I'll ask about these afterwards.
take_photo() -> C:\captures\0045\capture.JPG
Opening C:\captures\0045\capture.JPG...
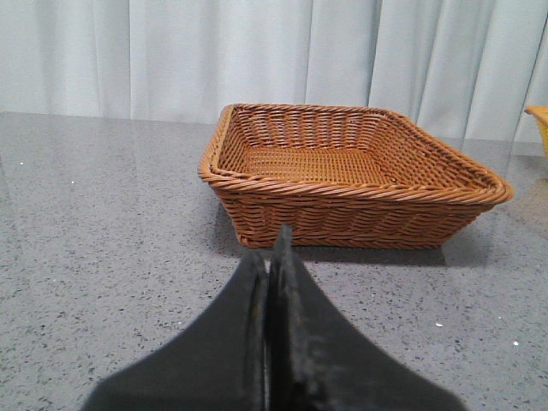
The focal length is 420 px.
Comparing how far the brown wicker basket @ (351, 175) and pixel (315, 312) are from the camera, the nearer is pixel (315, 312).
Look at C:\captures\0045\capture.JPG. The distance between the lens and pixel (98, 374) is 21 cm.
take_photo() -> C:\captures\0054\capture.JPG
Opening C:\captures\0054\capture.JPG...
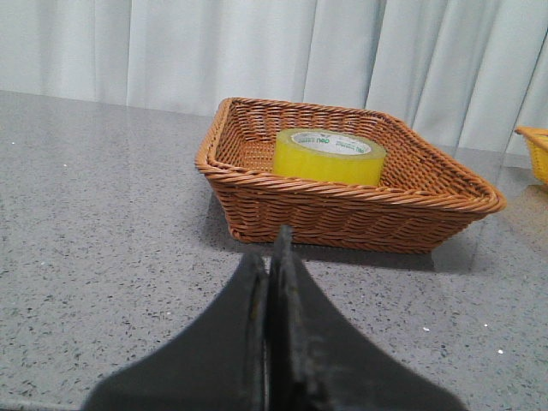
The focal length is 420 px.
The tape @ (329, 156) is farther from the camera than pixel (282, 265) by 27 cm.
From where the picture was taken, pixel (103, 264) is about 29 cm away.
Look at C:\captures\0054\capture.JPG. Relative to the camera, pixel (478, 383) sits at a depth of 23 cm.
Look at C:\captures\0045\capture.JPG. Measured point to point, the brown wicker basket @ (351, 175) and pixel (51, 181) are 34 cm apart.
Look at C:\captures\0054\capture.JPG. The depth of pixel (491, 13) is 73 cm.
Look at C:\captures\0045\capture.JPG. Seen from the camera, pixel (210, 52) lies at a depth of 73 cm.
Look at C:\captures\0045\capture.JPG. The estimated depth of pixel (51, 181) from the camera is 46 cm.
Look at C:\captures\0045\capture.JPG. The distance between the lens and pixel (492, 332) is 26 cm.
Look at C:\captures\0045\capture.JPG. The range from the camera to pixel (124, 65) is 73 cm.
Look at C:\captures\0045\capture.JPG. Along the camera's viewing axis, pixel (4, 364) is 21 cm out.
